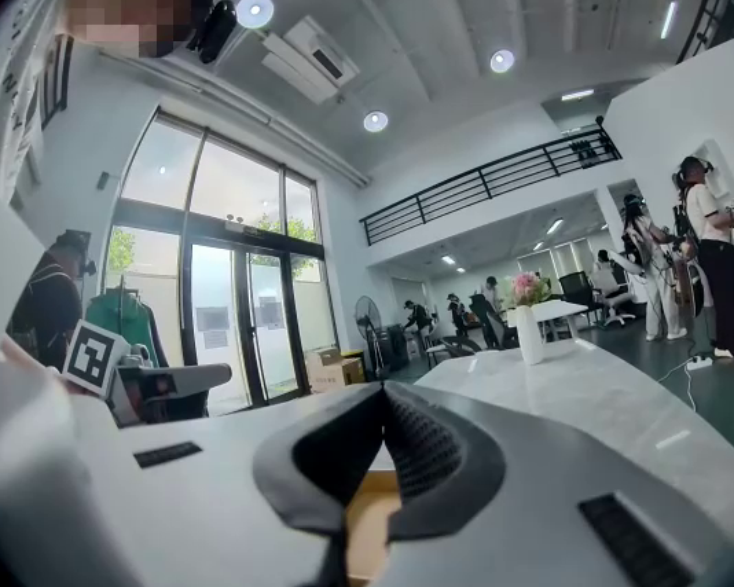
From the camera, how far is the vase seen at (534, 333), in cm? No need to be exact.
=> Around 55 cm
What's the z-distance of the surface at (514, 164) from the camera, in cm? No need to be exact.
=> Around 298 cm
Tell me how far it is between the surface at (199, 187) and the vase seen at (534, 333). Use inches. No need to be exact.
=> Around 149 in
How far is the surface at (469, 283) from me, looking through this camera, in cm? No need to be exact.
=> Around 638 cm
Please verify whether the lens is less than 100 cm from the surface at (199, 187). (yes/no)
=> No
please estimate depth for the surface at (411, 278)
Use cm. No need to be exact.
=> Around 640 cm
